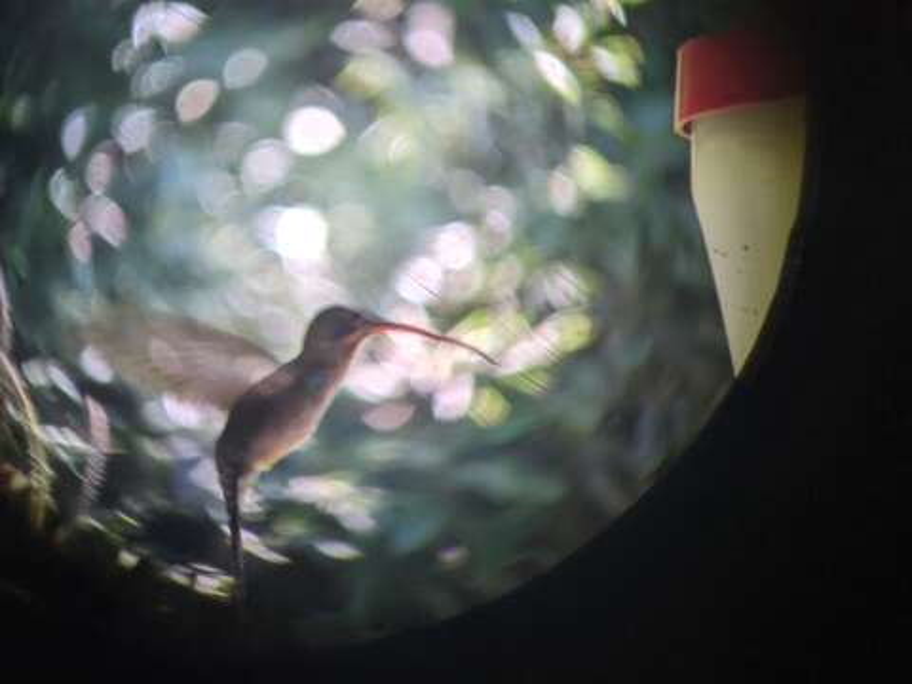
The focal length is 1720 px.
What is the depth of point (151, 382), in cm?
51.7
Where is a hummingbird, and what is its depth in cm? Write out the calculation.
Pixel: (251, 386)
Edge pixels: (88, 341), (494, 363)
Apparent size = sqrt((494 - 88)^2 + (363 - 341)^2) = 407 px
Actual size: about 12.0 cm
Distance from the camera = focal length * actual size / apparent size = 1720 * 12.0 / 407 = 50.7 cm
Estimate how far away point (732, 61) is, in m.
0.516
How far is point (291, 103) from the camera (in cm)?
49.3
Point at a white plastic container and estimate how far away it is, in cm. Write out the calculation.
Pixel: (741, 168)
Edge pixels: (738, 35), (741, 365)
Apparent size = sqrt((741 - 738)^2 + (365 - 35)^2) = 330 px
Actual size: about 10.1 cm
Distance from the camera = focal length * actual size / apparent size = 1720 * 10.1 / 330 = 52.6 cm
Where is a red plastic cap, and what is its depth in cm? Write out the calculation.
Pixel: (732, 75)
Edge pixels: (675, 90), (798, 57)
Apparent size = sqrt((798 - 675)^2 + (90 - 57)^2) = 127 px
Actual size: about 3.8 cm
Distance from the camera = focal length * actual size / apparent size = 1720 * 3.8 / 127 = 51.5 cm
